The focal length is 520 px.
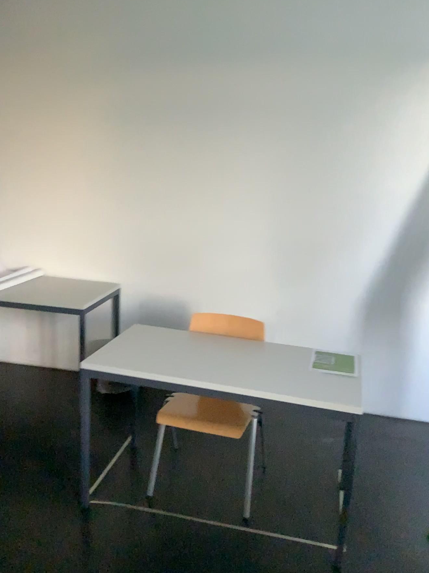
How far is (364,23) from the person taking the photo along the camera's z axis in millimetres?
3018

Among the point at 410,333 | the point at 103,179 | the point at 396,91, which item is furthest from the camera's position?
the point at 103,179

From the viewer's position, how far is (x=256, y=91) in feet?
10.6

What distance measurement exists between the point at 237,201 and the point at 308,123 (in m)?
0.66

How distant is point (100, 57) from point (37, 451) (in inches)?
97.5

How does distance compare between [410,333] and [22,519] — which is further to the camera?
[410,333]

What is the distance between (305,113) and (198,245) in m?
1.09

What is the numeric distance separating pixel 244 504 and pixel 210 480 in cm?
27

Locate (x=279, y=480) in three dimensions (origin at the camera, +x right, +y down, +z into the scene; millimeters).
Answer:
(337, 1012, 2740)

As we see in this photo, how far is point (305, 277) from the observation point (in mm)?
3430

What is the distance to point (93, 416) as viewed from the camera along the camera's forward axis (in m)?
3.10

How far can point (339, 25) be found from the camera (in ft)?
10.00

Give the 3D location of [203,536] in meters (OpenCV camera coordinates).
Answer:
(-0.05, 1.10, 2.31)

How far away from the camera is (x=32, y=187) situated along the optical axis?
3.69m

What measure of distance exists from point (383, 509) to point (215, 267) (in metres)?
1.76

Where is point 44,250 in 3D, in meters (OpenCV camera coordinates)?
(-1.25, -0.26, 3.79)

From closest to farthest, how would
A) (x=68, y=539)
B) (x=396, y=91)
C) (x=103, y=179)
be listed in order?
1. (x=68, y=539)
2. (x=396, y=91)
3. (x=103, y=179)

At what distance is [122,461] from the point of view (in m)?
2.82

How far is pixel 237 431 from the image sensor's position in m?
2.37

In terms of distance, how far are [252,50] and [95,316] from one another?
2.06 meters

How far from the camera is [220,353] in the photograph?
252 cm

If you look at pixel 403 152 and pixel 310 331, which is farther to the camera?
pixel 310 331
